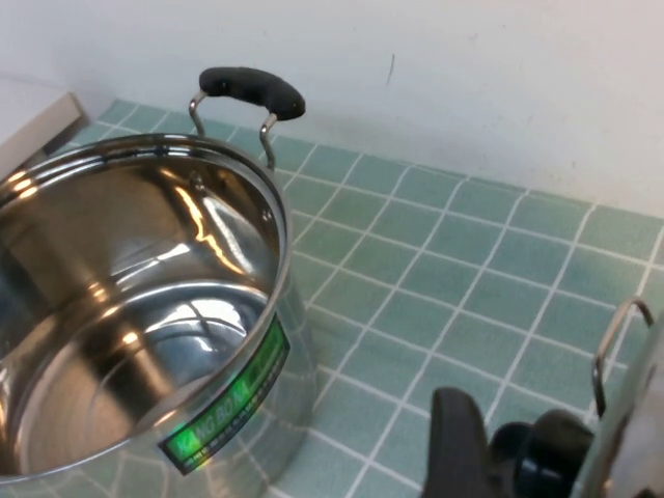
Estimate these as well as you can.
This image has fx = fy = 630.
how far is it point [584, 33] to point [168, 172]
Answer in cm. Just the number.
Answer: 26.4
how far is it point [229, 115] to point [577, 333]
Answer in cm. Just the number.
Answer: 36.7
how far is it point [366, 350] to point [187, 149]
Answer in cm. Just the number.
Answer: 16.9
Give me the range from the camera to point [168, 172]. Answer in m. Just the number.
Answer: 0.402
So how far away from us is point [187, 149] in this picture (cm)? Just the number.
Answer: 38.7
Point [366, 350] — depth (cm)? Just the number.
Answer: 40.6
